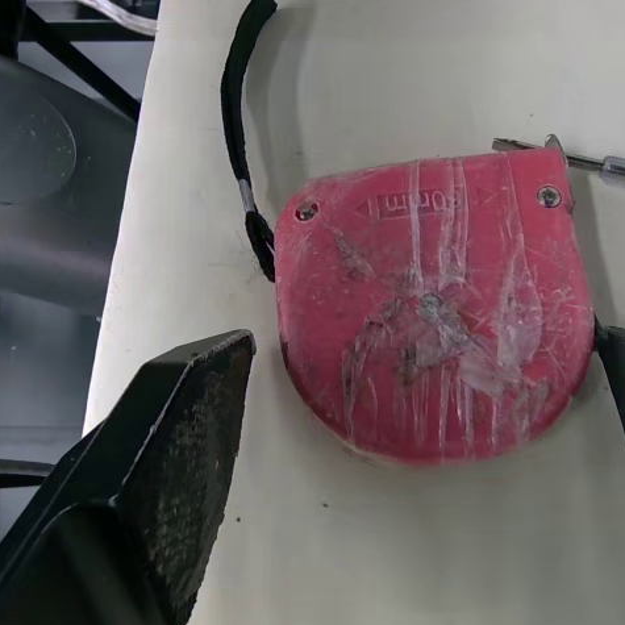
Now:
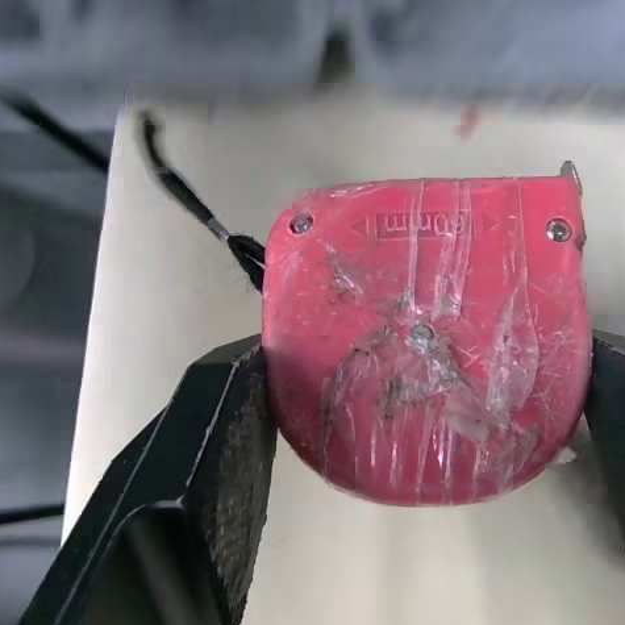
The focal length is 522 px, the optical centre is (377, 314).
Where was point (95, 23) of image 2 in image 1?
out of view
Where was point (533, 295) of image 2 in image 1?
moved
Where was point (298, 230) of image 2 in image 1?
moved
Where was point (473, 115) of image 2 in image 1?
out of view
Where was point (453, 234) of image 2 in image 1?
moved
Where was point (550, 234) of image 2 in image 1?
moved
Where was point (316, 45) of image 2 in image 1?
out of view
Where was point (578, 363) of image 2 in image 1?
moved
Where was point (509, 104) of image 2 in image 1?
out of view
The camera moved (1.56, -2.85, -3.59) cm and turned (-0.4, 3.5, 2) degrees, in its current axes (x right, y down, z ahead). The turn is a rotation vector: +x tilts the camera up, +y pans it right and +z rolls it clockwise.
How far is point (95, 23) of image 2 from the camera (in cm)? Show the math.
In image 1: out of view, so can't triangulate
Depth by eye ≈ 16.2 cm
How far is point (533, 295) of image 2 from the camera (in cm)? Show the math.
In image 1: it moved, so can't triangulate
Depth by eye ≈ 8.8 cm
